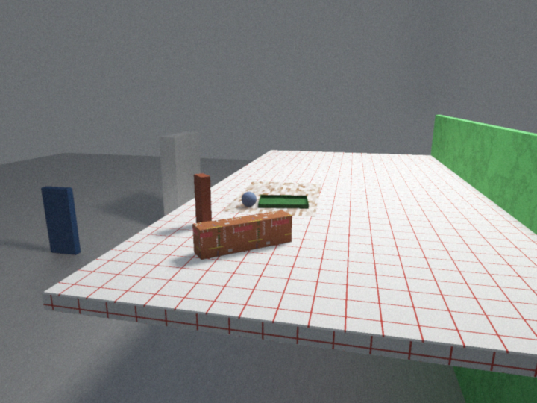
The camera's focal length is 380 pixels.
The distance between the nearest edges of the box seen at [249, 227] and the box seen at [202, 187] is 12.2 cm.
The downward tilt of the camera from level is 15°.
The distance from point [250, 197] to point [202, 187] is 18.7 cm.
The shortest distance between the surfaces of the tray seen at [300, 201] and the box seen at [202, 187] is 16.2 cm.
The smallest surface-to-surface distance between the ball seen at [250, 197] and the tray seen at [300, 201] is 0.6 cm.
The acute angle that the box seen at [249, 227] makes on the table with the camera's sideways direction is 28°.
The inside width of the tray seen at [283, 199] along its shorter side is 9.5 cm.
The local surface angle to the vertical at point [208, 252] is 0°.
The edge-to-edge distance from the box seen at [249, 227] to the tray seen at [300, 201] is 19.9 cm.
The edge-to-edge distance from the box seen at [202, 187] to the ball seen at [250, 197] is 13.6 cm.
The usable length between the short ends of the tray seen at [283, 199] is 12.6 cm.
